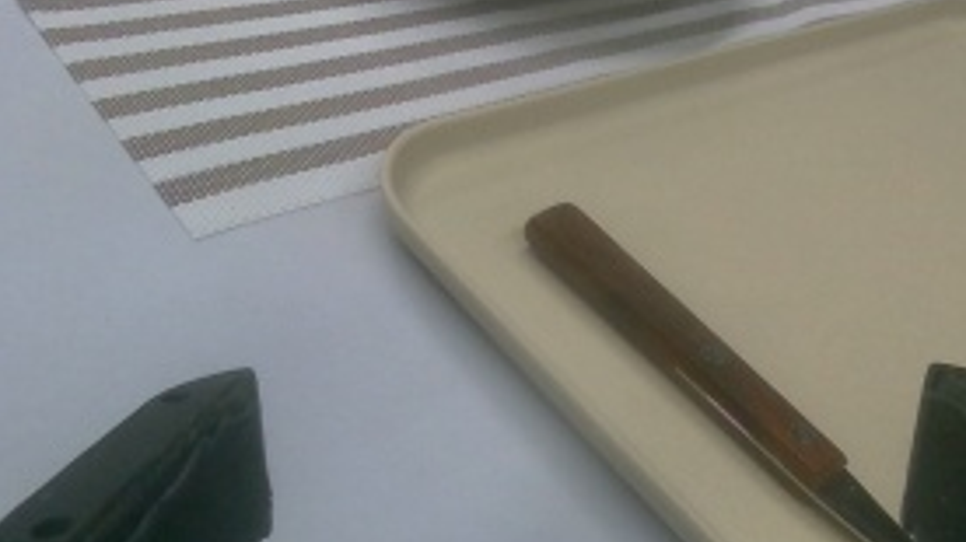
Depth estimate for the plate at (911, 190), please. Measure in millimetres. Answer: About 273 millimetres.
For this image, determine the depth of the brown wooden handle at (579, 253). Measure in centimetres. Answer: 19.9 centimetres from the camera.
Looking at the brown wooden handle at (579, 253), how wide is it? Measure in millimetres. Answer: roughly 15 millimetres
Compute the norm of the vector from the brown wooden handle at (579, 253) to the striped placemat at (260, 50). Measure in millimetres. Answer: Somewhere around 144 millimetres.
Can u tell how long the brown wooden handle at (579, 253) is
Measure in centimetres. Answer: My estimate is 9.9 centimetres.
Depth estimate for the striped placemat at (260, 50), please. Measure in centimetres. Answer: 26.0 centimetres from the camera.
